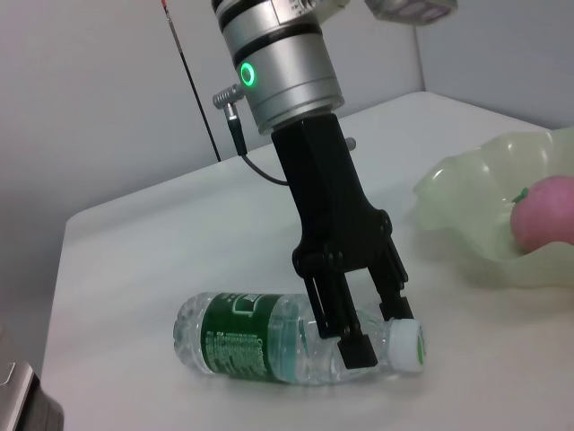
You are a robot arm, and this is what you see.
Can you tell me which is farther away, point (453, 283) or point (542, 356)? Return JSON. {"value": "point (453, 283)"}
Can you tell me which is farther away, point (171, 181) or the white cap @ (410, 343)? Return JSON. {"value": "point (171, 181)"}
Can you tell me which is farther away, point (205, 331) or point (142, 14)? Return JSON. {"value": "point (142, 14)"}
